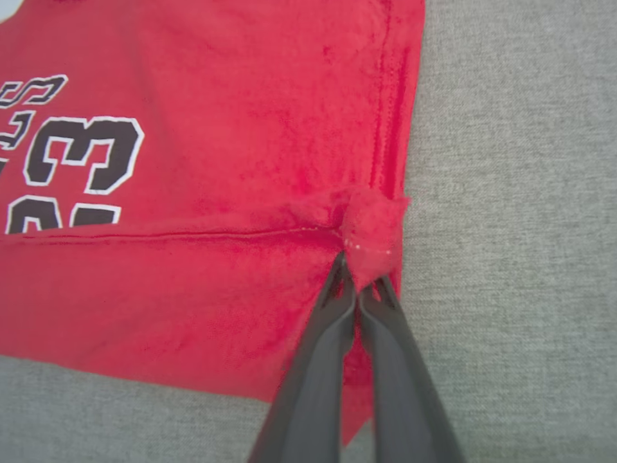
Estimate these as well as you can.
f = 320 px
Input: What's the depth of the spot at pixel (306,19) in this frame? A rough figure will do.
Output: 0.16 m
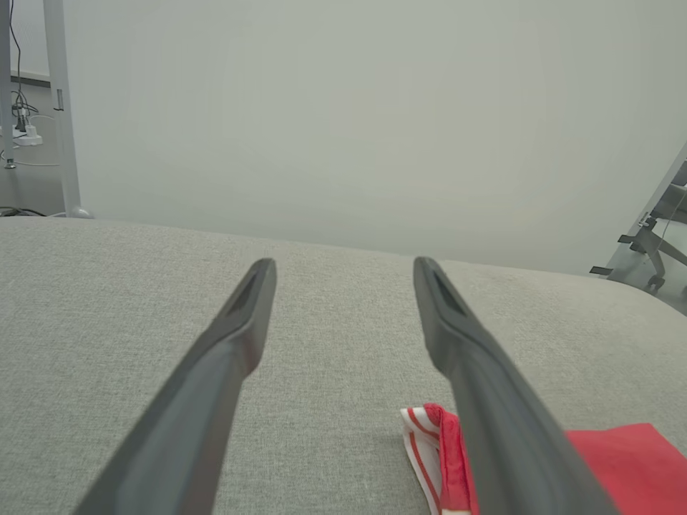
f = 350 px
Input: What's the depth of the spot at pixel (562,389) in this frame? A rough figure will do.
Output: 0.32 m
